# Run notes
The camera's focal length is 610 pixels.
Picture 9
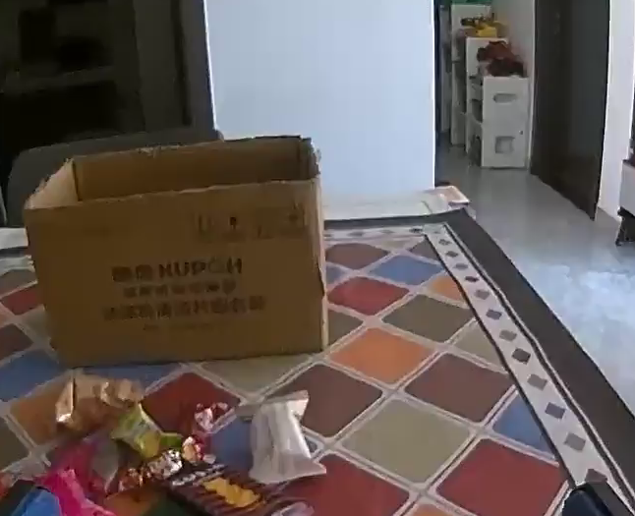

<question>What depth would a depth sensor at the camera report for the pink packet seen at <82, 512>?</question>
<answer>approx. 30.4 centimetres</answer>
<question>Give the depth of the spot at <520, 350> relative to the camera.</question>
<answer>approx. 48.4 centimetres</answer>
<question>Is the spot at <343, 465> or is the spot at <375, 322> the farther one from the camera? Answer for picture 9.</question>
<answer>the spot at <375, 322></answer>
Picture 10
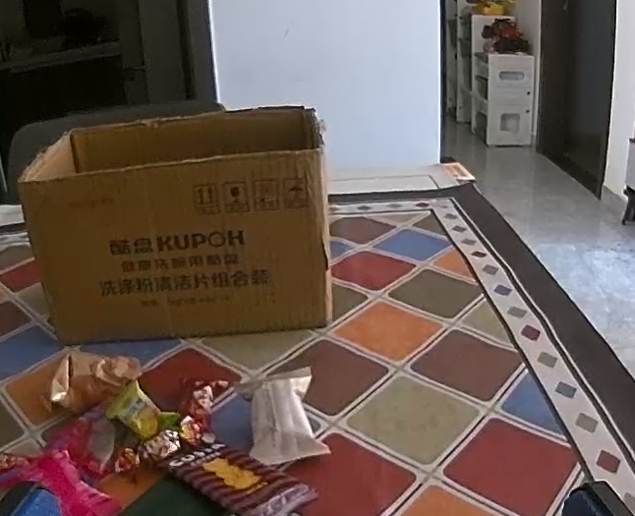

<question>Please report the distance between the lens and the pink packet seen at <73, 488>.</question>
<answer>approx. 29.6 centimetres</answer>
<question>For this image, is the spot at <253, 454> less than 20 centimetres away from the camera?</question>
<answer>nope</answer>
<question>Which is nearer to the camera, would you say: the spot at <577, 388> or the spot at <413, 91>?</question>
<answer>the spot at <577, 388></answer>
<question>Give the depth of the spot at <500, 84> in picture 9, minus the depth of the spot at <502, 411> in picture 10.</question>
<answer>313.0 centimetres</answer>
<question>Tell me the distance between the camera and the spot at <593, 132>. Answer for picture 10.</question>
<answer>approx. 307.1 centimetres</answer>
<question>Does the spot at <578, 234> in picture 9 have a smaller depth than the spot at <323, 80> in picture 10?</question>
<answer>nope</answer>
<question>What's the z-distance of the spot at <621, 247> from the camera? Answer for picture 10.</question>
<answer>approx. 230.9 centimetres</answer>
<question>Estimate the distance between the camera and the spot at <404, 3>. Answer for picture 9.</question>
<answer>approx. 148.9 centimetres</answer>
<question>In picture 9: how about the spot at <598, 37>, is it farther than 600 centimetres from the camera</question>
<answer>nope</answer>
